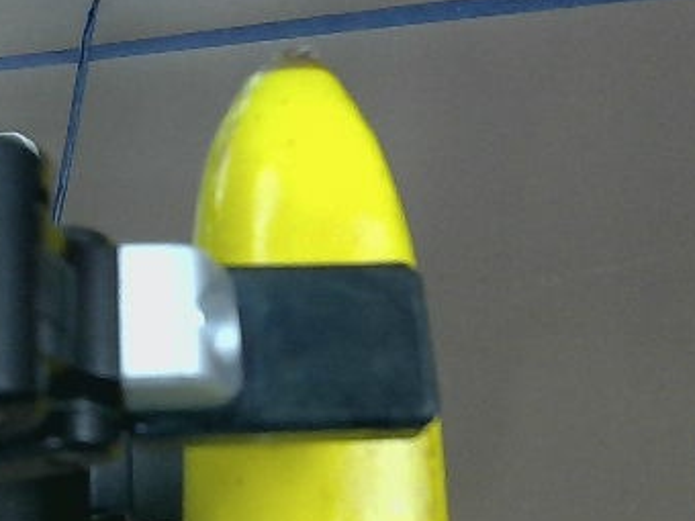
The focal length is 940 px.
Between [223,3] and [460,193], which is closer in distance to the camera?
[460,193]

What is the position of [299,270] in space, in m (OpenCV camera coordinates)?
(-0.007, 0.001, 0.128)

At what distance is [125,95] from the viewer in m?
0.567

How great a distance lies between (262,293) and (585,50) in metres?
0.318

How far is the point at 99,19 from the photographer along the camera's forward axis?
594mm

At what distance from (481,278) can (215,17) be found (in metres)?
0.229

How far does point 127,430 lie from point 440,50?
357mm

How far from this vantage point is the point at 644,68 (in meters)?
0.395

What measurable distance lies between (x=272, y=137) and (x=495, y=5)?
0.312 meters

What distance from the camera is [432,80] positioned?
1.473 ft

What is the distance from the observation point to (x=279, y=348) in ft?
0.406

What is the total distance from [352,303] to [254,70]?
0.405 metres

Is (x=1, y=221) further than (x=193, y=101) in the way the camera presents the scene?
No

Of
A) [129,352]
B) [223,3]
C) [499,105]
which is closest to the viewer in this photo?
[129,352]

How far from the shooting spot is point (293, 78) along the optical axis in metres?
0.158

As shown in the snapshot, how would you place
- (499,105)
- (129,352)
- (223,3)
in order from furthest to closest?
(223,3) > (499,105) > (129,352)

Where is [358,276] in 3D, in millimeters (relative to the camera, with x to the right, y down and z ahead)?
(1, 2, 129)

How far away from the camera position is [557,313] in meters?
0.397

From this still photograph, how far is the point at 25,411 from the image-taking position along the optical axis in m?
0.096

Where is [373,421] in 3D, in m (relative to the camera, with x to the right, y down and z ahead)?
(0.003, 0.021, 0.123)

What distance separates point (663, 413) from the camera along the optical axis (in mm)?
368

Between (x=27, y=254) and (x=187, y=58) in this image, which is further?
(x=187, y=58)
